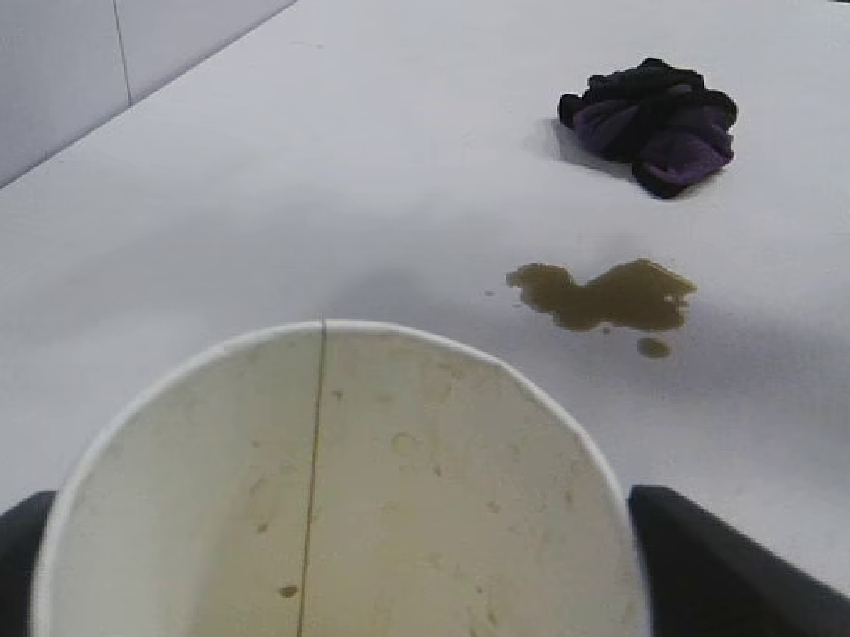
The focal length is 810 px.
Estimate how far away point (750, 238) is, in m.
0.316
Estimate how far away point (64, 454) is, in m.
0.253
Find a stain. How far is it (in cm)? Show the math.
Pixel: (639, 296)
Endpoints: (522, 295), (686, 295)
Apparent size = 686 - 522 = 164 px
Real size ~ 5.9 cm
Depth = focal length * real size / apparent size = 810 * 5.9 / 164 = 29.1 cm
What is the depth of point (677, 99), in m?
0.331
